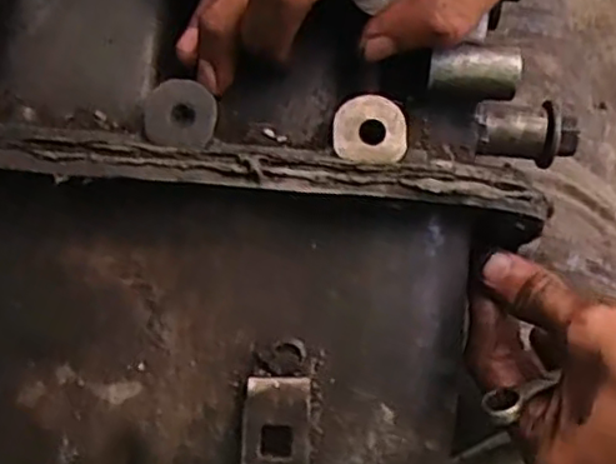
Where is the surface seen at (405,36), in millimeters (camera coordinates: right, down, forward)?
(31, -62, 241)

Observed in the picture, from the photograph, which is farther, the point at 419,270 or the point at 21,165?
the point at 419,270

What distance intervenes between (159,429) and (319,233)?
85 mm

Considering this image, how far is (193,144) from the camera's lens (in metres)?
0.239

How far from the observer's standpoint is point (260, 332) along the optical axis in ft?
0.842

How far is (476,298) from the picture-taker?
303mm

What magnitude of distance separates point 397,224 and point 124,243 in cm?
9.4

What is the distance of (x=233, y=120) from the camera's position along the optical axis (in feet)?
0.835

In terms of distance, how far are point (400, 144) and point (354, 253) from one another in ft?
0.139

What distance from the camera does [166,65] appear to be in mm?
268

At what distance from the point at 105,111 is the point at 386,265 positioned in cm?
10.9

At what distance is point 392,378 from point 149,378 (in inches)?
3.24

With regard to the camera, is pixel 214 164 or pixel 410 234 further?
pixel 410 234

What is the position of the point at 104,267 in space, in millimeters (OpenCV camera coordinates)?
(-69, 12, 260)

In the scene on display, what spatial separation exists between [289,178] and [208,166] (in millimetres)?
25

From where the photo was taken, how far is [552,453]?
275 mm

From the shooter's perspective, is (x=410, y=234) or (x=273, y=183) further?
(x=410, y=234)

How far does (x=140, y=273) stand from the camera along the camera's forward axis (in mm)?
259

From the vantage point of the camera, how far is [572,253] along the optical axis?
17.36 inches

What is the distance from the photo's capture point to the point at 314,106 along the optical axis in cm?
26.1

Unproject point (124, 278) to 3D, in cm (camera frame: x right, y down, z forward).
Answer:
(-6.2, 1.6, 25.9)
